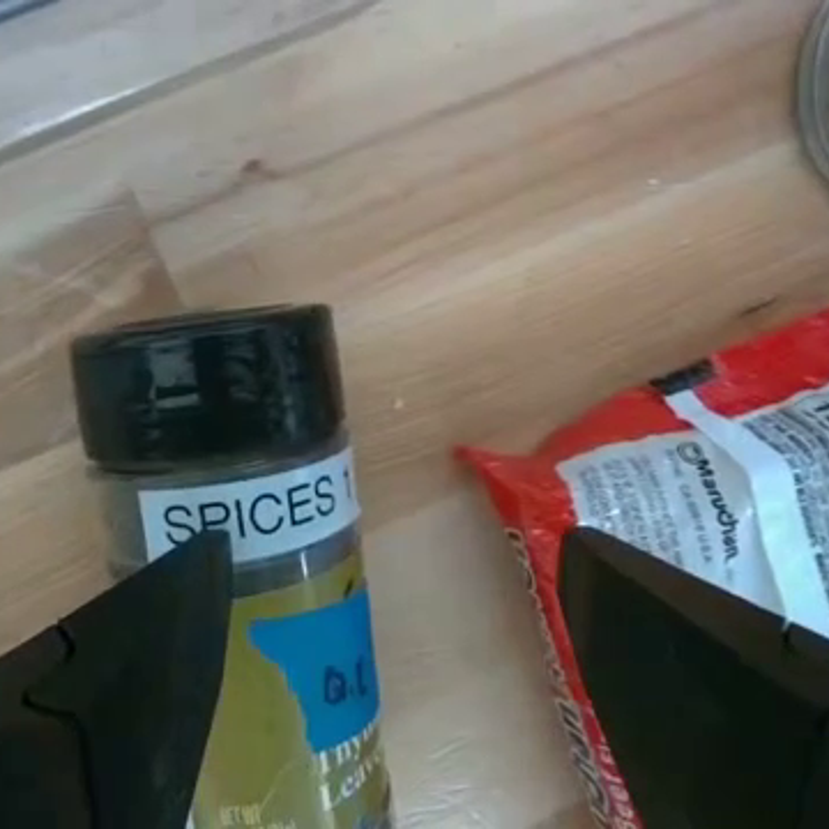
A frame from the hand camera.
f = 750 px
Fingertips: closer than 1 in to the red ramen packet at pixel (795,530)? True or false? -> False.
